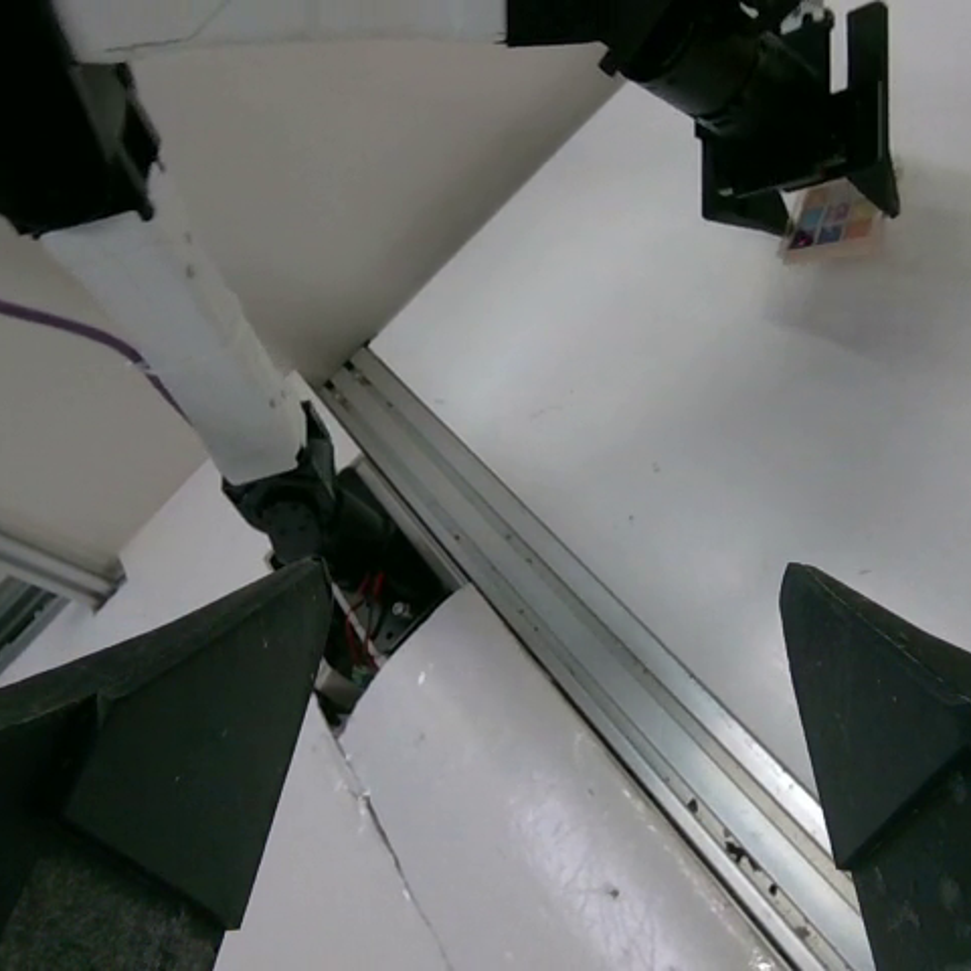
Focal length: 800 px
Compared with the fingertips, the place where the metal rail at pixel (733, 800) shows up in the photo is lower.
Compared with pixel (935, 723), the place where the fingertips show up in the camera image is higher.
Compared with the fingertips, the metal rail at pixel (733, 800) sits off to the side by 8.6 centimetres to the right.
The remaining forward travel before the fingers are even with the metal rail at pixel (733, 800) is 6.1 centimetres.
